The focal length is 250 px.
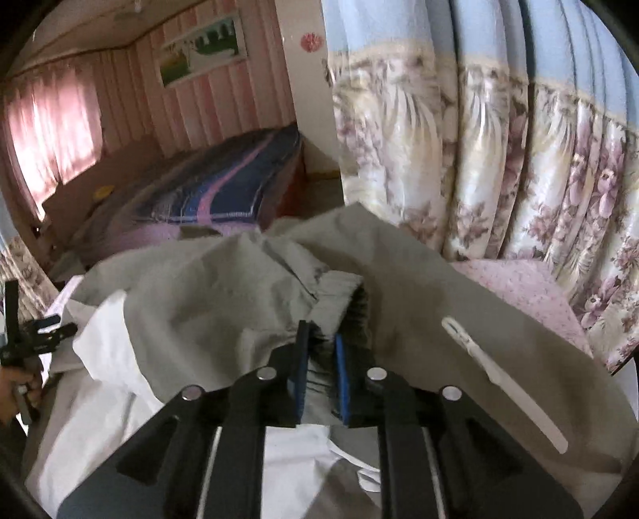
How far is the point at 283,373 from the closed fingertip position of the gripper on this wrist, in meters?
0.052

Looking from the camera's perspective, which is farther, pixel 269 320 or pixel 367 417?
pixel 269 320

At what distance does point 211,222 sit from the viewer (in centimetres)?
112.6

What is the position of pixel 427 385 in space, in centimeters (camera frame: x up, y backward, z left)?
(-7.6, -12.7, -6.5)

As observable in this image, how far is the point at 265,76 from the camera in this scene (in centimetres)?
218.1

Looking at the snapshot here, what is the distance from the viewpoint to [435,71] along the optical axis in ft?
0.487

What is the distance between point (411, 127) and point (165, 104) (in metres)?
3.664

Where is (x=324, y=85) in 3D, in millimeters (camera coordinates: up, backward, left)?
(1602, -1810, -37)

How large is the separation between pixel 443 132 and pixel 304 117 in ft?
7.346

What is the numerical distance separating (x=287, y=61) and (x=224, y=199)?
162.6 cm

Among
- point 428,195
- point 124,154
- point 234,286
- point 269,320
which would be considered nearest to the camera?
point 269,320

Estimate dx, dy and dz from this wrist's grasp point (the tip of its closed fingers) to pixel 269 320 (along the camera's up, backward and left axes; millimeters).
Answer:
(-4, -34, 36)

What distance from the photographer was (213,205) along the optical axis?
1.115 m

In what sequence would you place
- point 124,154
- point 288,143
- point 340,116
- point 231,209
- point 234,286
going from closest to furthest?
1. point 234,286
2. point 340,116
3. point 231,209
4. point 288,143
5. point 124,154

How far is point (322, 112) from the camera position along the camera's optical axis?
199.1 centimetres

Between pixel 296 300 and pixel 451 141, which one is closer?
pixel 296 300

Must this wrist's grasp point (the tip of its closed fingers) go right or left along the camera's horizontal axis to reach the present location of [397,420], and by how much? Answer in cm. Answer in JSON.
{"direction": "right", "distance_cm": 2.1}

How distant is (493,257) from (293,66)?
7.606 ft

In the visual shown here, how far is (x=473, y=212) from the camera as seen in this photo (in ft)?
0.774

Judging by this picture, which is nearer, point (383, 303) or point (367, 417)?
point (367, 417)

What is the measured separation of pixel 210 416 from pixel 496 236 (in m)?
0.356

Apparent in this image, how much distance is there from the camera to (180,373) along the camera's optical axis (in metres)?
0.147

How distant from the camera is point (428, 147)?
0.197 m

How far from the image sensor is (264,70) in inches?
84.18

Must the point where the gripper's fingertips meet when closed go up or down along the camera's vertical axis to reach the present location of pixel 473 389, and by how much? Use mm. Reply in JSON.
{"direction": "down", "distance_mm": 43}

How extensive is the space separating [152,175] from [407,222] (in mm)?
2678

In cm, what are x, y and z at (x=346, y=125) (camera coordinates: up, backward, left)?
(17.0, -27.1, -3.2)
